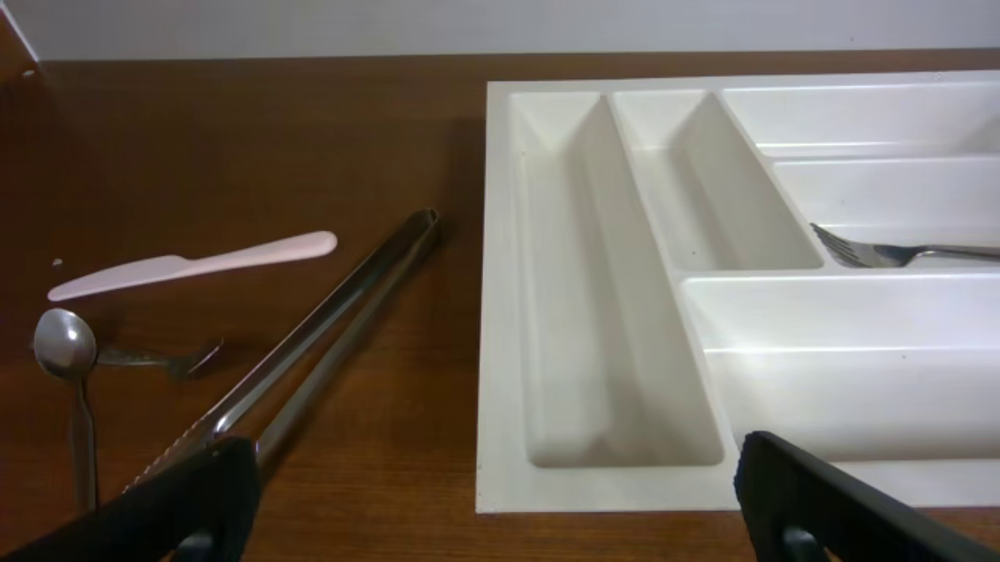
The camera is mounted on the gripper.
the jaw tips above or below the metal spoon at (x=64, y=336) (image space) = below
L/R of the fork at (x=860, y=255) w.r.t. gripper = right
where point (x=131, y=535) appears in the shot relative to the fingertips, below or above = below
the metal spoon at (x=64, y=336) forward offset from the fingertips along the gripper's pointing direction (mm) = 156
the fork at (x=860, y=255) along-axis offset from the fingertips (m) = 0.229
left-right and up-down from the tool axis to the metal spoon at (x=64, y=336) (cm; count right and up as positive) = [-23.2, -7.1]
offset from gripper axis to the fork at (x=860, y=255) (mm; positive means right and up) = [231, -55]
